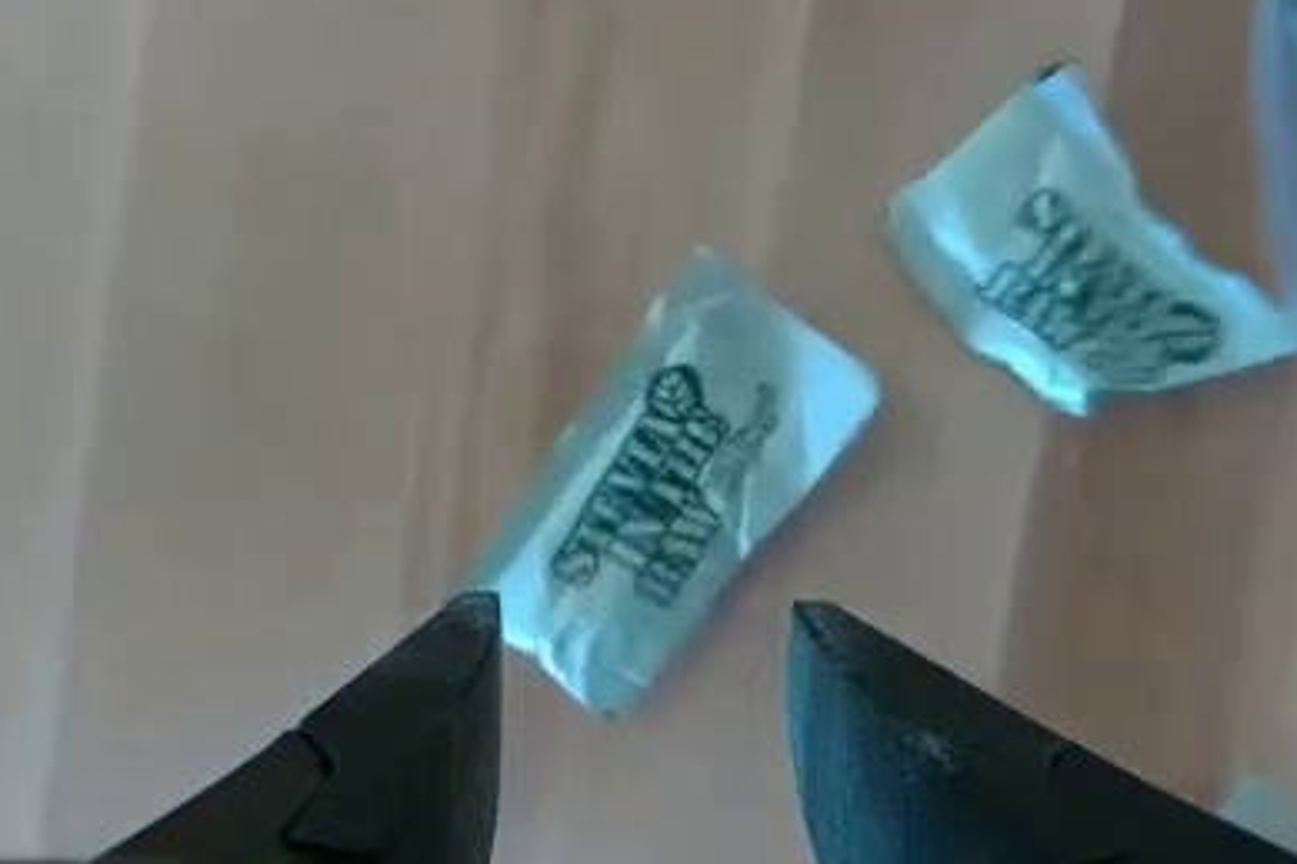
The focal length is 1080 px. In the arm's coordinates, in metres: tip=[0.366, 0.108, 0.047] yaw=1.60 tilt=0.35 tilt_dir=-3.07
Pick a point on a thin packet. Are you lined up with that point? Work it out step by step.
Thin packet: at (698, 448)
Going straight down, the gripper lands at: (641, 609)
Offset right in the picture ≈ 0.009 m
Offset up in the picture ≈ 0.022 m
Picture right, in the arm's axes = (cos(yaw), sin(yaw)) = (cos(1.60), sin(1.60)) = (-0.029, 1.000)
Picture up, in the arm's axes = (-sin(yaw), cos(yaw)) = (-1.000, -0.029)
Move = offset right * picture right + offset up * picture up = 0.009 * (-0.029, 1.000) + 0.022 * (-1.000, -0.029) = (-0.022, 0.008) m
Target = tip + move = (0.366, 0.108) + (-0.022, 0.008) = (0.344, 0.116) m
Length of the move = sqrt((-0.022)^2 + 0.008^2) = 0.023 m
Lined up (within 0.02 m)? 0.023 >= 0.02, so no
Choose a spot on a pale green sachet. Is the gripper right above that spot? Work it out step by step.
Pale green sachet: at (1068, 281)
Going straight down, the gripper lands at: (641, 609)
Offset right in the picture ≈ 0.059 m
Offset up in the picture ≈ 0.044 m
Picture right, in the arm's axes = (cos(yaw), sin(yaw)) = (cos(1.60), sin(1.60)) = (-0.029, 1.000)
Picture up, in the arm's axes = (-sin(yaw), cos(yaw)) = (-1.000, -0.029)
Move = offset right * picture right + offset up * picture up = 0.059 * (-0.029, 1.000) + 0.044 * (-1.000, -0.029) = (-0.046, 0.058) m
Target = tip + move = (0.366, 0.108) + (-0.046, 0.058) = (0.320, 0.166) m
Length of the move = sqrt((-0.046)^2 + 0.058^2) = 0.074 m
Lined up (within 0.02 m)? 0.074 >= 0.02, so no
